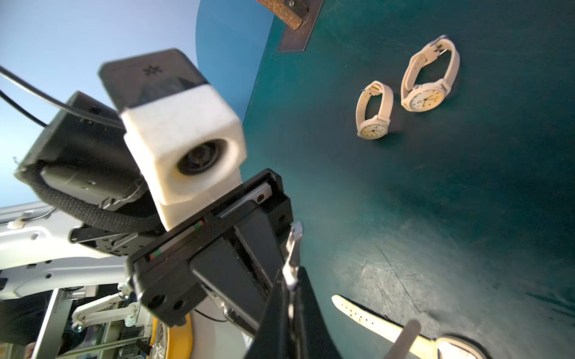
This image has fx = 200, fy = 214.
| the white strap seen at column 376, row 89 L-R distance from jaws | Right 11.2 cm |
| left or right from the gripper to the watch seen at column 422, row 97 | Right |
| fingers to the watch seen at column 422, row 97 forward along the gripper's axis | 15.0 cm |
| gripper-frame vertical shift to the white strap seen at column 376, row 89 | Up 5.8 cm |
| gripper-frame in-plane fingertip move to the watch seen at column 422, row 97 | Right 13.5 cm, up 5.7 cm |
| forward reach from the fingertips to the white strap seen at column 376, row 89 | 21.4 cm |
